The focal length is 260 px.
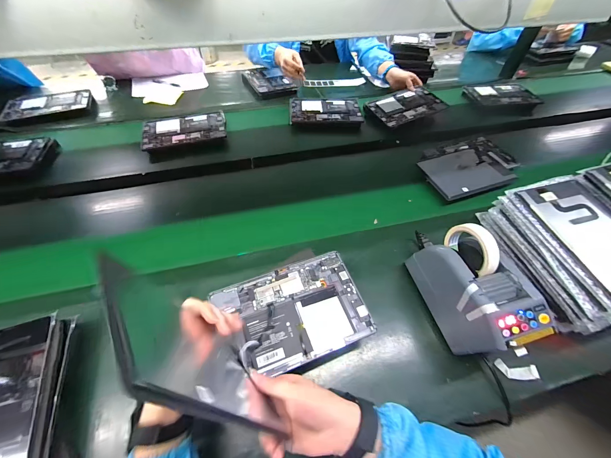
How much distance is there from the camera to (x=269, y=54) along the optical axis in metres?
1.035

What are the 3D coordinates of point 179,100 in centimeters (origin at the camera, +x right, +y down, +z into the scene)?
(-50.3, -51.4, 104.5)

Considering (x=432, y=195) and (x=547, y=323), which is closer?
(x=547, y=323)

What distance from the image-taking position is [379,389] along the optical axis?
45.7cm

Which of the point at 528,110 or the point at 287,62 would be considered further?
the point at 528,110

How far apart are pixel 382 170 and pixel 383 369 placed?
1.805 ft

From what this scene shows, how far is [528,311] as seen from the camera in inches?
16.05

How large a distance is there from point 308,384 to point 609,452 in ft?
3.857

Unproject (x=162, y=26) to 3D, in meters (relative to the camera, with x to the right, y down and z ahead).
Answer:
(-0.140, -0.198, 0.256)

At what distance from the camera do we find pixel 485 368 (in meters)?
0.482

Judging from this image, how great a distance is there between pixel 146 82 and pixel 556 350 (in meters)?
1.579

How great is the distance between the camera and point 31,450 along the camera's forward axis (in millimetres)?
344

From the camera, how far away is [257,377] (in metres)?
0.324

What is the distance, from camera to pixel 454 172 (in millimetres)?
823

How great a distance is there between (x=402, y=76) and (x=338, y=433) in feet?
3.766

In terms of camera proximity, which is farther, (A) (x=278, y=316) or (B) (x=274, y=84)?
(B) (x=274, y=84)

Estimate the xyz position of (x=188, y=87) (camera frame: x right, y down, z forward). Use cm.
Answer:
(-49.2, -59.7, 110.4)

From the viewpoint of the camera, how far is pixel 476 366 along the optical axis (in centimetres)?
49.0

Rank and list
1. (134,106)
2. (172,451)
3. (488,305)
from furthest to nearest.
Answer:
1. (134,106)
2. (488,305)
3. (172,451)

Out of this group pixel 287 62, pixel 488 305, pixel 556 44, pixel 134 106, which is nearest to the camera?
pixel 488 305

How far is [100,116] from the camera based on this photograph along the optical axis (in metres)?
1.025

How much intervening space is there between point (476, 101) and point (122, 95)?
143.9 centimetres

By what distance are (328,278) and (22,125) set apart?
44.93 inches
